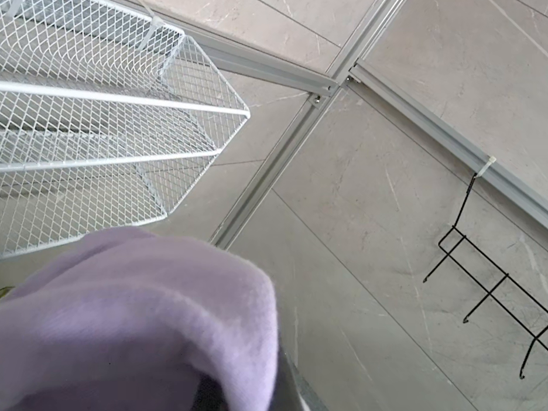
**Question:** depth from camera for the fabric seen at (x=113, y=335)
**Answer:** 8.0 cm

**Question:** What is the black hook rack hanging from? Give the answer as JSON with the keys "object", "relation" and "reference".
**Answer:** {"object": "black hook rack", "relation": "hanging from", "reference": "grey metal rail"}

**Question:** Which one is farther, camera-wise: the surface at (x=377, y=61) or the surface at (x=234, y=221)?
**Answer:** The surface at (x=234, y=221)

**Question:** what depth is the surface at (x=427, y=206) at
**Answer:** 69.7 cm

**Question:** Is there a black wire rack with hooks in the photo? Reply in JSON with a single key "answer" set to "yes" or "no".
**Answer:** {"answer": "yes"}

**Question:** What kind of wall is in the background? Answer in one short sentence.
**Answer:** The background is a wall of greyish-beige, marble-look tiles.

